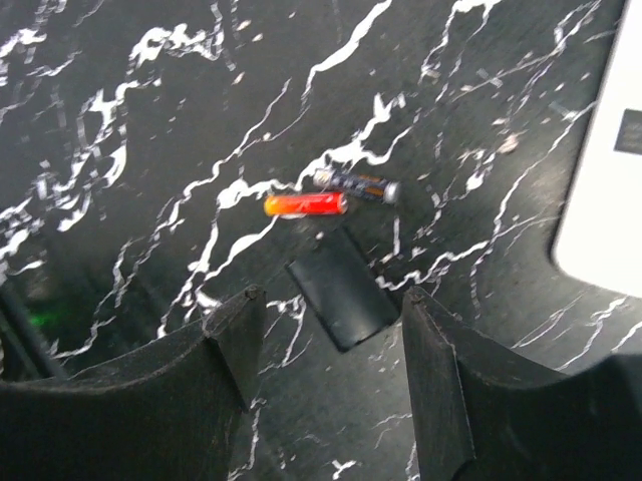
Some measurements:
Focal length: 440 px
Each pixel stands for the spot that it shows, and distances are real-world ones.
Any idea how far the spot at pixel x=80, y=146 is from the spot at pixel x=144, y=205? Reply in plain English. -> Straight-line distance, the spot at pixel x=80, y=146 to the spot at pixel x=144, y=205: 6.6 cm.
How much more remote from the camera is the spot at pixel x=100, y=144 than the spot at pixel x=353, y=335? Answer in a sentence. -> The depth of the spot at pixel x=100, y=144 minus the depth of the spot at pixel x=353, y=335 comes out to 6.6 cm.
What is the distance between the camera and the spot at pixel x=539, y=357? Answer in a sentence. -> Along the camera's viewing axis, the spot at pixel x=539, y=357 is 18.7 cm out.
